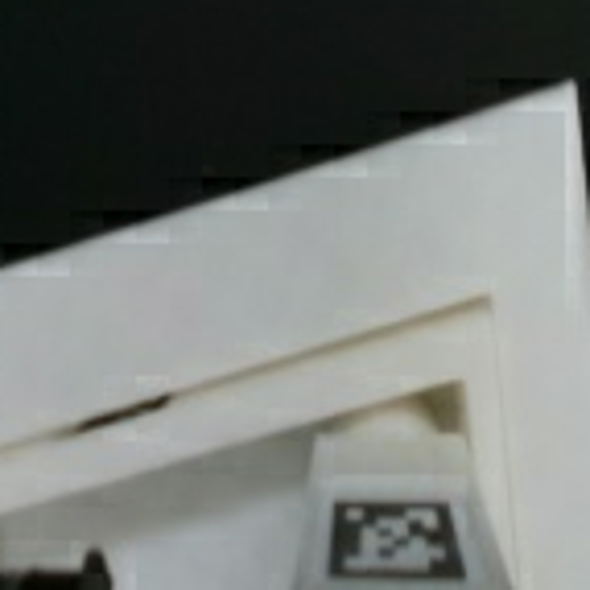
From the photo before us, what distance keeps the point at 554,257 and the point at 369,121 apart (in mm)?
49

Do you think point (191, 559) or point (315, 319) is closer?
point (315, 319)

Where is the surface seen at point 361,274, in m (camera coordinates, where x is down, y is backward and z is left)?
(-0.002, -0.132, -0.013)

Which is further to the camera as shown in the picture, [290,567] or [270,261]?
[290,567]

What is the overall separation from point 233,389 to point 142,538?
4.8cm

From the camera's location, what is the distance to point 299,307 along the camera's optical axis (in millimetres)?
133

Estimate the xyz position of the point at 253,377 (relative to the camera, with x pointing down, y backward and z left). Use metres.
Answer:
(0.010, -0.136, 0.008)

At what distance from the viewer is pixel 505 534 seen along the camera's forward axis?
5.20 inches

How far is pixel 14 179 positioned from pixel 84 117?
0.78 inches

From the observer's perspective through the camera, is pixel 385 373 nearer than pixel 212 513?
Yes

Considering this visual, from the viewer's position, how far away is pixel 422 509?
11.0cm

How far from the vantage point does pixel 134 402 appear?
139 mm

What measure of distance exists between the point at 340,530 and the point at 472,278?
43 mm

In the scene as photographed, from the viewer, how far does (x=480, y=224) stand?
0.129 meters

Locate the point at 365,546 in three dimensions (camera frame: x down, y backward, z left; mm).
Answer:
(22, -103, -11)

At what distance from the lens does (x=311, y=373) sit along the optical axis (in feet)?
0.441

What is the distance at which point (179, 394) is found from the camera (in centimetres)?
13.9

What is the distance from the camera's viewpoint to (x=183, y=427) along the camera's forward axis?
13.8cm

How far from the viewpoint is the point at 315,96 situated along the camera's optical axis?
15.8 cm

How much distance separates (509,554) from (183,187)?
0.090 m
